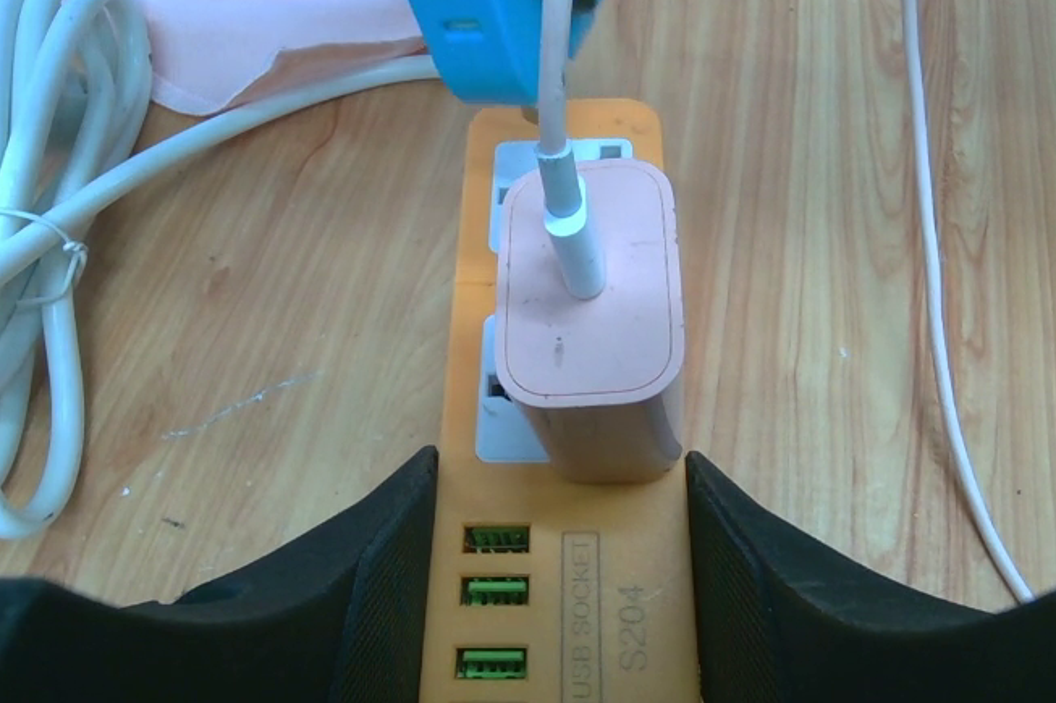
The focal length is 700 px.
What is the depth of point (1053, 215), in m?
0.187
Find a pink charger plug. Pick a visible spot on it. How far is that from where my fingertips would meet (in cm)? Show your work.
Where the fingertips would meet: pixel (568, 460), depth ≈ 14.9 cm
Pink charger plug: pixel (591, 351), depth ≈ 9.8 cm
Forward = object depth - fingertip depth = 9.8 - 14.9 = -5.1 cm
Right of the fingertips ≈ 0.3 cm
Down from the fingertips ≈ -2.2 cm
Straight-line distance = √(forward² + right² + down²) = √((-5.1)² + 0.3² + (-2.2)²) = 5.6 cm
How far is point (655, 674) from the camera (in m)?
0.118
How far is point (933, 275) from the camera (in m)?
0.182
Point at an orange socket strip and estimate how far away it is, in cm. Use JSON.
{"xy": [600, 697], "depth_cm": 11.7}
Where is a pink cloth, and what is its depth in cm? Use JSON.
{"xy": [253, 36], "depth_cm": 23.8}
